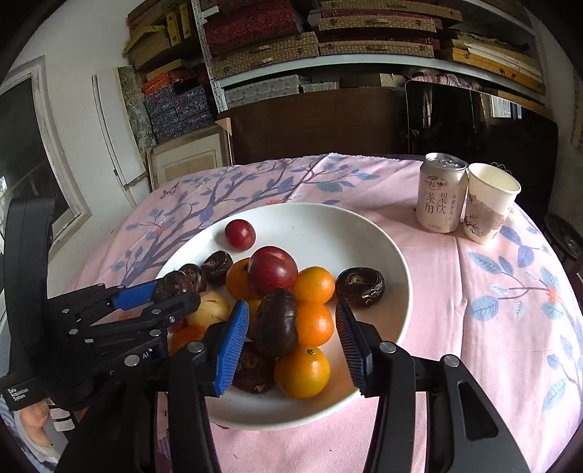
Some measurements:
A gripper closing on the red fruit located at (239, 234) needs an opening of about 39 mm.
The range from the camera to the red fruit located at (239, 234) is 254 mm.
